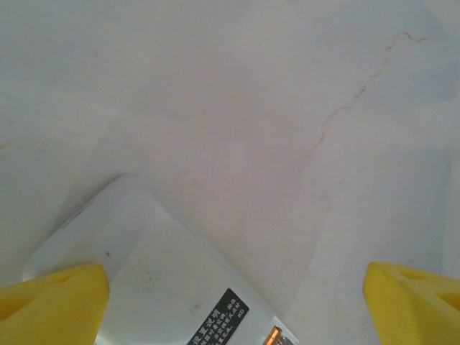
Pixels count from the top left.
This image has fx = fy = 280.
- how much to nudge the hand left or right for the remote control at (154,262)
- 3.0 cm left.
- How far ahead of your fingertips is the remote control at (154,262), counting only the way the gripper faces?
- 1.0 cm.
